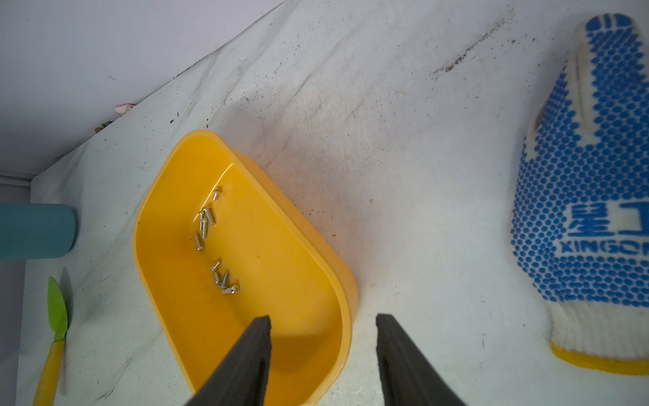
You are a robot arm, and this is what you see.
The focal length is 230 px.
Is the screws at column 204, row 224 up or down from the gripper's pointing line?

In the end effector's frame, pointing straight at the screws at column 204, row 224 requires the gripper to move down.

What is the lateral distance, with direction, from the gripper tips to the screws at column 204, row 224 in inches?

The horizontal offset in the image from the tool tip to the screws at column 204, row 224 is 6.1 in to the left.

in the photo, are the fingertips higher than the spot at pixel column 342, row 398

Yes.

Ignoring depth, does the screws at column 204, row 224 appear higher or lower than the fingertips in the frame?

The screws at column 204, row 224 is higher in the frame.

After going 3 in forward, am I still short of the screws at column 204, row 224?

Yes.

